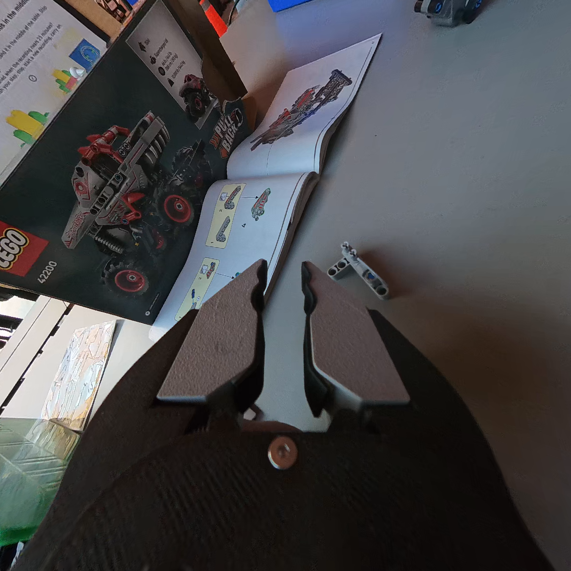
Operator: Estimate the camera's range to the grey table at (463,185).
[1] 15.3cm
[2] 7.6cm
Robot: [1]
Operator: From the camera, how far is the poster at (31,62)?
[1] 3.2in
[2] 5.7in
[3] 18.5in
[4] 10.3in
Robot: [4]
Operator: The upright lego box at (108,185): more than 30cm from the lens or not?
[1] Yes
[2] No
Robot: [2]
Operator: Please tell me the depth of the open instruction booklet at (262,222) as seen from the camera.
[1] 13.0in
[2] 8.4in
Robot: [2]
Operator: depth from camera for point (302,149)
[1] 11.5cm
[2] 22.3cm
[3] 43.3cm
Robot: [2]
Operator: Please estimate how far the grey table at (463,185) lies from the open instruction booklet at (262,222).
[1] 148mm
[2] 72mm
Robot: [1]
